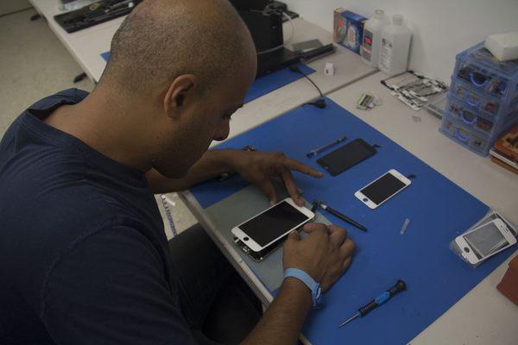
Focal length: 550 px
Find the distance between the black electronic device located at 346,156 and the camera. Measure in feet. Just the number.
4.0

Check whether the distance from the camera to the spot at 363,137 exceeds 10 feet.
No

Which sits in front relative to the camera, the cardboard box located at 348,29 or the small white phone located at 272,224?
small white phone

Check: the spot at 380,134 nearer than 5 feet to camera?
Yes

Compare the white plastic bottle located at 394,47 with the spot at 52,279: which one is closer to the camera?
spot at 52,279

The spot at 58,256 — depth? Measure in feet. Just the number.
2.7

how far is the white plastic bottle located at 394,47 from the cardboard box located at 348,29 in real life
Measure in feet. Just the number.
0.6

